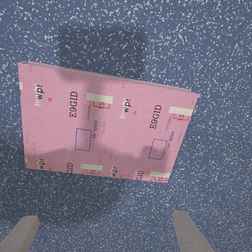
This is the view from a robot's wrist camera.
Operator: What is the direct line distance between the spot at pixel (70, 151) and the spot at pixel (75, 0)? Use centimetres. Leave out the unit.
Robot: 15.9
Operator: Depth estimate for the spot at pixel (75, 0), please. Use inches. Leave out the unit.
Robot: 6.5
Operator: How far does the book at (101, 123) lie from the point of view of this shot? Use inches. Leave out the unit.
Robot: 7.7
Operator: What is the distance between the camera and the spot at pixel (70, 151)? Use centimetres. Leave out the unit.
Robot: 21.0
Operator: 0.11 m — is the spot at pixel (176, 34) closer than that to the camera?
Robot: no
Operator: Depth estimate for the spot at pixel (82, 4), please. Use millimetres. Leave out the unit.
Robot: 167
